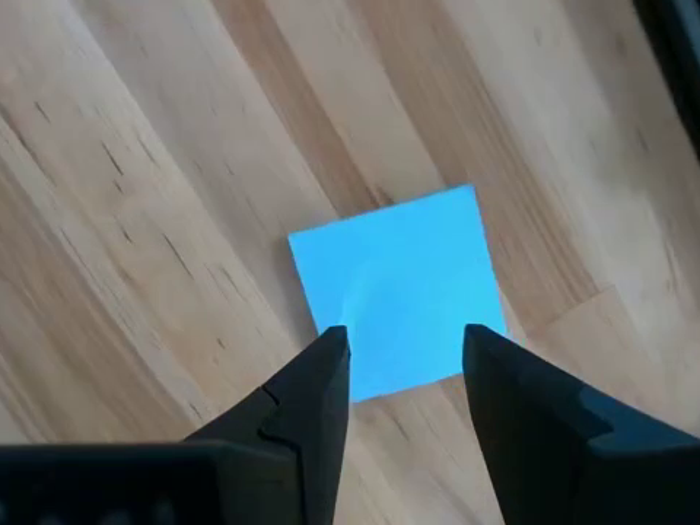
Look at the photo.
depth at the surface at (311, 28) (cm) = 18
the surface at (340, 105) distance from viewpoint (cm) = 19
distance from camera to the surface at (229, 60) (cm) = 18
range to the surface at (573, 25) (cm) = 18
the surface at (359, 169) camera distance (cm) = 19
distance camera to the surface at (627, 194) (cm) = 20
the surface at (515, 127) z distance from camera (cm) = 19
